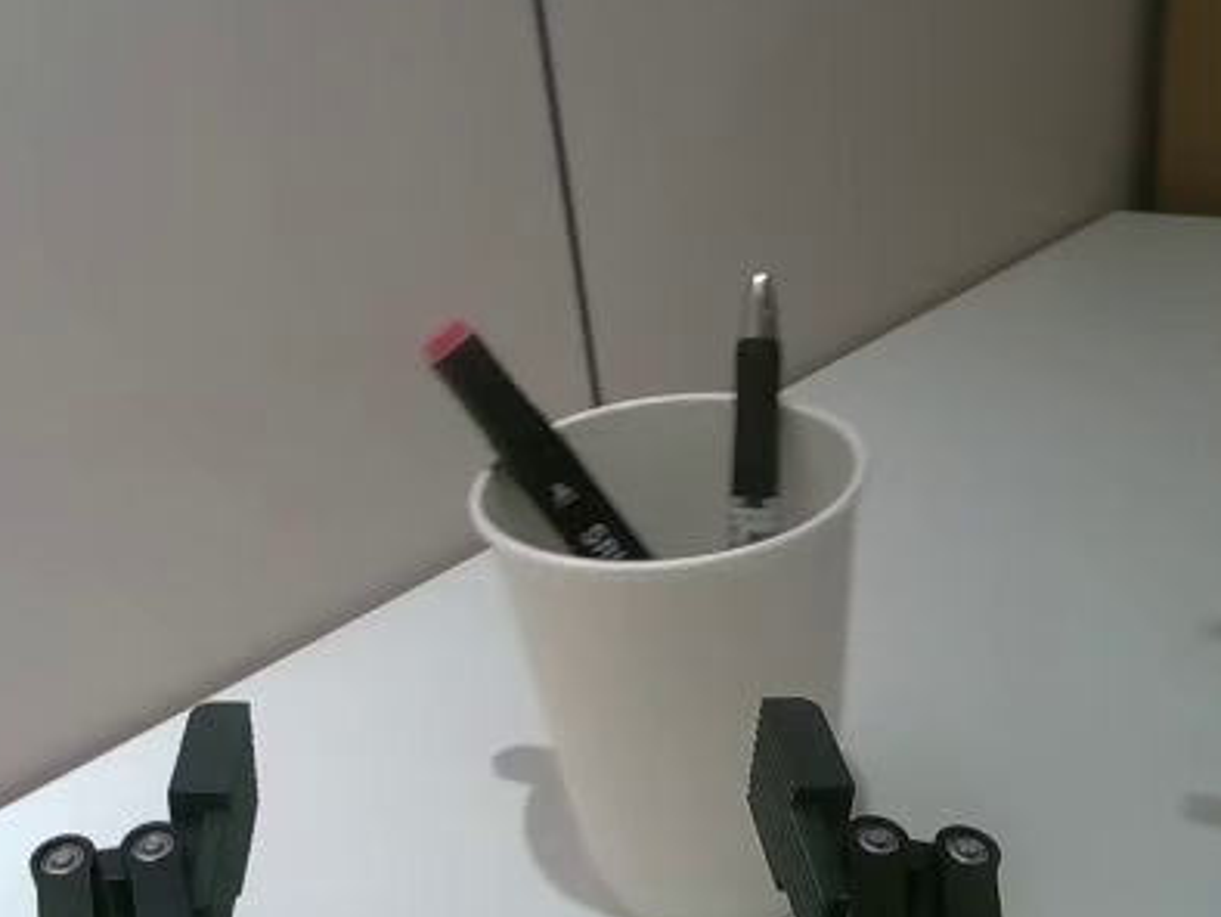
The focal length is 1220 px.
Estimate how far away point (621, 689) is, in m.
0.262
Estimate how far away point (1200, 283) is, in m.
0.628
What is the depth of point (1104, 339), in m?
0.587
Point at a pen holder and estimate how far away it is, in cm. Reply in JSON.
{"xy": [655, 655], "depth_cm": 25.4}
